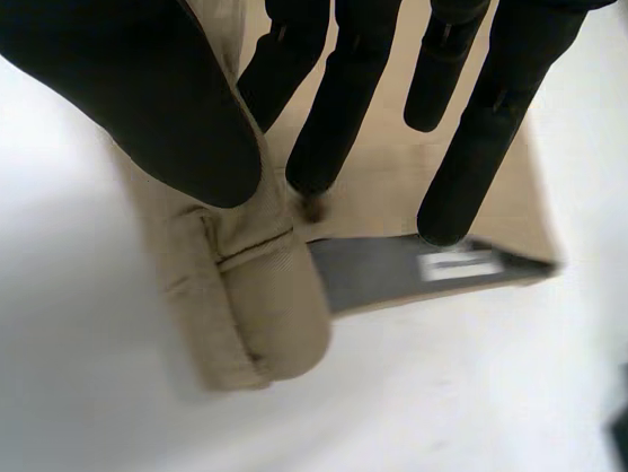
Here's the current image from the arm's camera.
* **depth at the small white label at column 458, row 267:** 11.3 inches
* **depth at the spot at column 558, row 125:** 16.8 inches
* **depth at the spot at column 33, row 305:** 6.7 inches
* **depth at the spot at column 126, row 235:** 7.7 inches
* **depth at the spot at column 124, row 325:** 7.3 inches
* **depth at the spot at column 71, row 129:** 7.7 inches
